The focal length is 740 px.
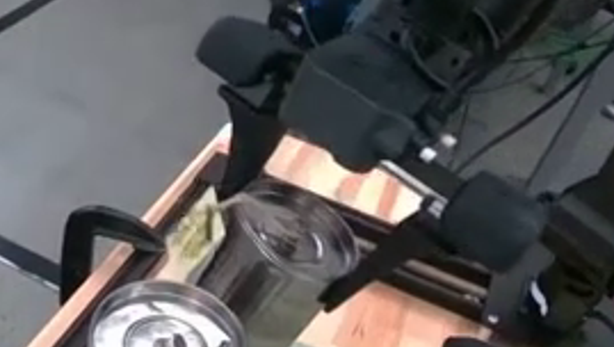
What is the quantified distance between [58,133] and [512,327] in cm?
186.3

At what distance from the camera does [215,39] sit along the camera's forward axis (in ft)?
1.354

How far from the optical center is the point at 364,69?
0.357 m

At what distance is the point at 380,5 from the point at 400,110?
0.064 metres

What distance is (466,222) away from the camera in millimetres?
386

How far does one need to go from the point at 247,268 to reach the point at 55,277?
1526 mm

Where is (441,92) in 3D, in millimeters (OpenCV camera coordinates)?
(61, -37, 379)

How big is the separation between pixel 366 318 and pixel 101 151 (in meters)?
1.711

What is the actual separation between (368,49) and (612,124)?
1.147ft

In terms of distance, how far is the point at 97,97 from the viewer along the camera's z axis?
2537mm

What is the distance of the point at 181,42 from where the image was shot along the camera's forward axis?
304.8cm

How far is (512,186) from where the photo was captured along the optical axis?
401 mm

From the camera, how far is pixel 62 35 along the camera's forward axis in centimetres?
285.7

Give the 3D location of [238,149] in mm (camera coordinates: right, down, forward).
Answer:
(-41, -14, 433)

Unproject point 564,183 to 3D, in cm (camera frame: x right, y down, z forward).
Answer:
(21.5, 1.2, 69.9)

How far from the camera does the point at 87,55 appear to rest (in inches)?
108.80

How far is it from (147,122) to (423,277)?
1838 millimetres

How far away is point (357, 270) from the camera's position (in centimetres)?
42.5
